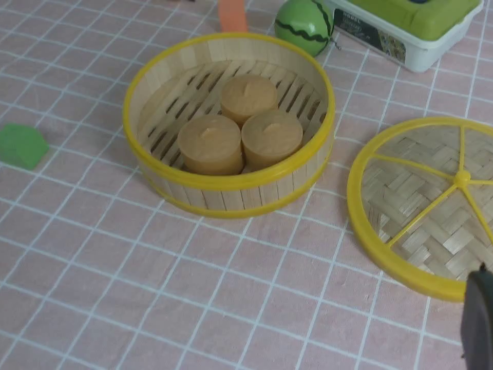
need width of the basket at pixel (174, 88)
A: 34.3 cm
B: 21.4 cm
B
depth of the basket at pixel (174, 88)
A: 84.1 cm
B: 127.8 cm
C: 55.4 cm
C
